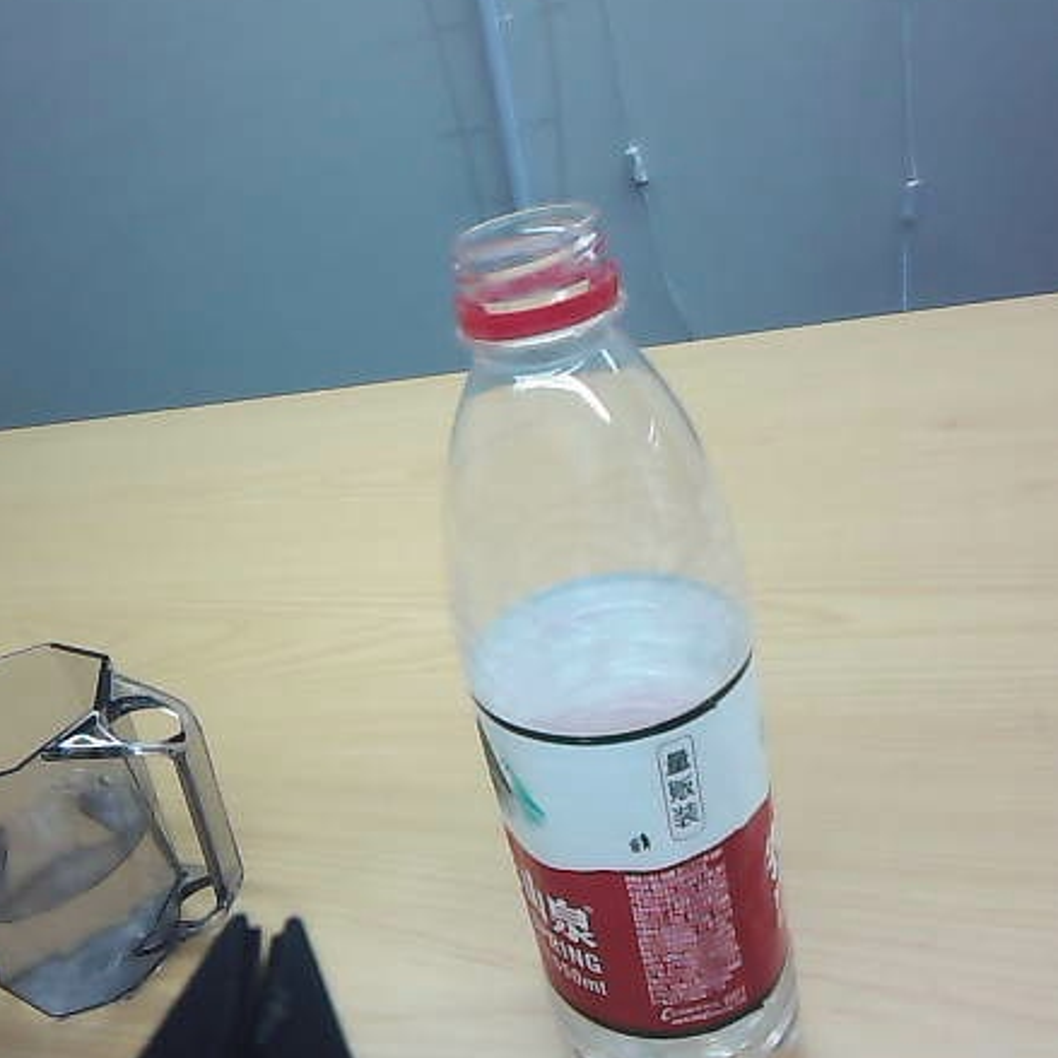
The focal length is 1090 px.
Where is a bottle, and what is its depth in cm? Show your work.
Pixel: (596, 589)
Endpoints: (471, 689), (751, 638)
Size in the image = √((751 - 471)² + (689 - 638)²) = 285 px
Real size ≈ 6.1 cm
Depth = focal length · real size / size in the image = 1090 · 6.1 / 285 = 23.3 cm
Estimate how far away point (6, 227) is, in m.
2.22
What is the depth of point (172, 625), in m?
0.60
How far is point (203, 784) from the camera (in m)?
0.35
